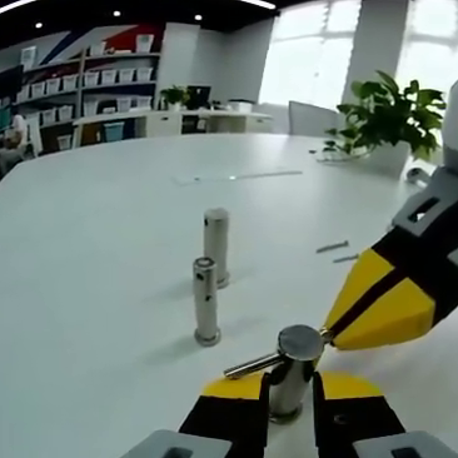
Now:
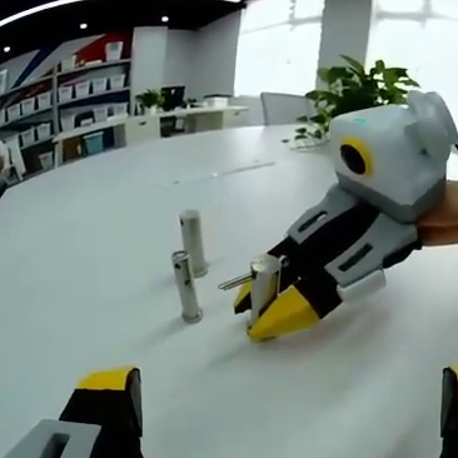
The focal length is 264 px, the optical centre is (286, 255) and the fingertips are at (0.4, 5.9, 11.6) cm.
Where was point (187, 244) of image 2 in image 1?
[208, 247]
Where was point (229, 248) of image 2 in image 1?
[250, 260]
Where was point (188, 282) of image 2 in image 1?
[210, 296]
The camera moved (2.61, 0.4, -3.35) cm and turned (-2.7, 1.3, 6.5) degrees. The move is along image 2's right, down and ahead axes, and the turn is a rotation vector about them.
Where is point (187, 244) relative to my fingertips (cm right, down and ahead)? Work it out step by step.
In image 1: (208, 247)
Lens distortion: too large to triangulate
Depth by eye ~ 23.7 cm
Right of the camera ~ -9.4 cm
Down from the camera ~ -1.1 cm
From the fingertips = (right, down, depth) - fingertips = (-9.4, -1.1, 23.7) - (0.4, 5.9, 11.6) = (-9.8, -7.0, 12.1) cm
If I closed now, would that point be between the fingertips? no
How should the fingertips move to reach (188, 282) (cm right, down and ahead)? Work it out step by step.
In image 1: (210, 296)
Lens distortion: too large to triangulate
Depth by eye ~ 18.6 cm
Right of the camera ~ -7.3 cm
Down from the camera ~ 2.0 cm
From the fingertips = (right, down, depth) - fingertips = (-7.3, 2.0, 18.6) - (0.4, 5.9, 11.6) = (-7.7, -3.9, 7.0) cm
If I closed now, would that point be between the fingertips? no
